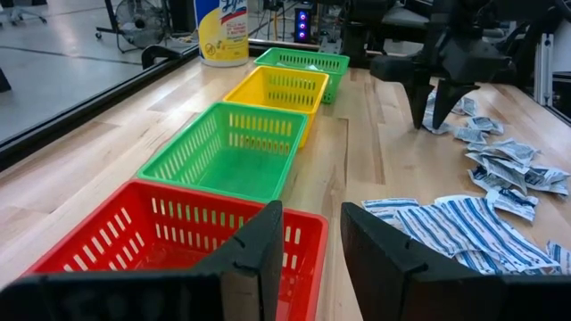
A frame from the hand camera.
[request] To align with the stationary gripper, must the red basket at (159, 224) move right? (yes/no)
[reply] yes
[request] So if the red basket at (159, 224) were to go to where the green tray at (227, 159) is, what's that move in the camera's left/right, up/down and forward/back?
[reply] 1.3 inches to the right / 2.3 inches up / 4.7 inches forward
